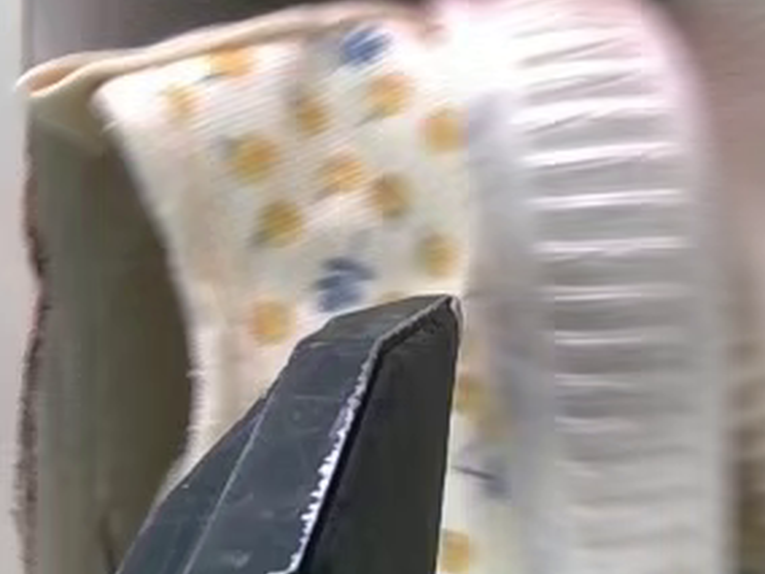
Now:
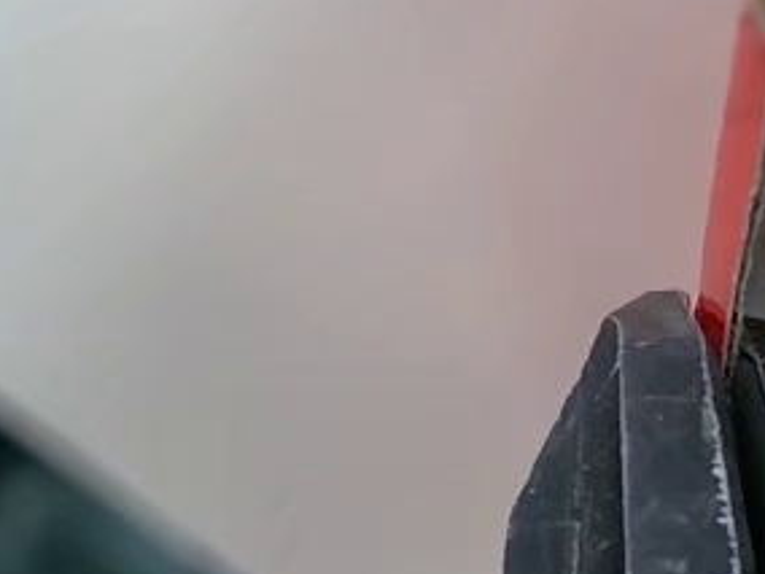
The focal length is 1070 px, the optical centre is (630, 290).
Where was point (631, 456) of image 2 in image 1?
on the gripper
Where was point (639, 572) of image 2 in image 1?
on the gripper
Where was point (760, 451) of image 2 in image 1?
on the gripper
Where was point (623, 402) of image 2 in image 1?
on the gripper
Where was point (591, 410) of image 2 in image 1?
on the gripper
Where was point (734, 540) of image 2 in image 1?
on the gripper
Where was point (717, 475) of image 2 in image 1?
on the gripper
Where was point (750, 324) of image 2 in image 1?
on the gripper
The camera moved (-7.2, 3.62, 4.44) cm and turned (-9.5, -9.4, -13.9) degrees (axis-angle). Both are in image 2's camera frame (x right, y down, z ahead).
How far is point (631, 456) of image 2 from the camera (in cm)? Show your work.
Same point in image 1: it moves with the camera, so can't triangulate
Depth by eye ~ 6.8 cm
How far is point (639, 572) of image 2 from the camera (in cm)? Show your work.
Same point in image 1: it moves with the camera, so can't triangulate
Depth by eye ~ 6.0 cm
